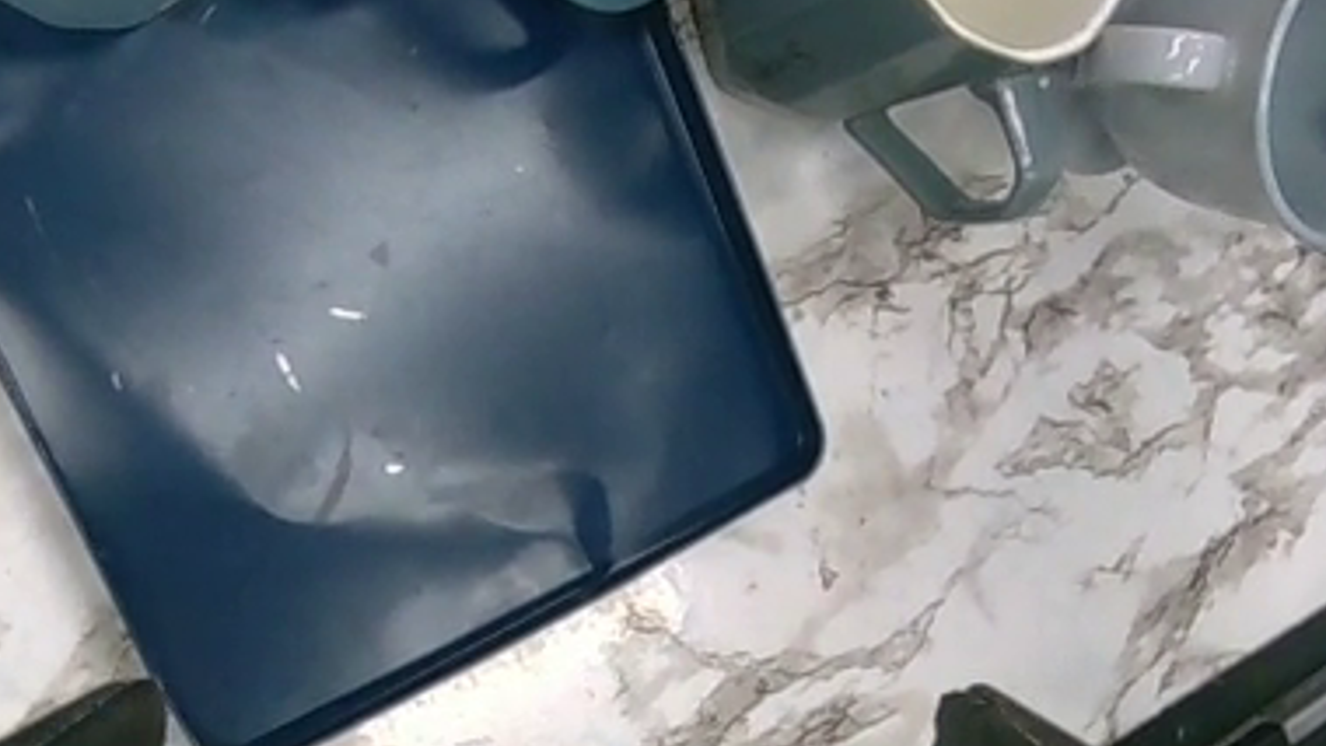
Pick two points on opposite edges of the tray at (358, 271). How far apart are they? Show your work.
Physical size ≈ 21.6 cm
Opposite edges: (21, 411), (684, 70)
Size in the image = √((684 - 21)² + (411 - 70)²) = 746 px
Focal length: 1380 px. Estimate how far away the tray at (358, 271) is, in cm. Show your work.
Depth = focal length · physical size / size in the image = 1380 · 21.6 / 746 = 40.0 cm
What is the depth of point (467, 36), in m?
0.391
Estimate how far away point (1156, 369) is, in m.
0.512
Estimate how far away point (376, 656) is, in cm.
38.5
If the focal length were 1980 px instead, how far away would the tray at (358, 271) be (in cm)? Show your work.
Depth = focal length · physical size / size in the image = 1980 · 21.6 / 746 = 57.3 cm
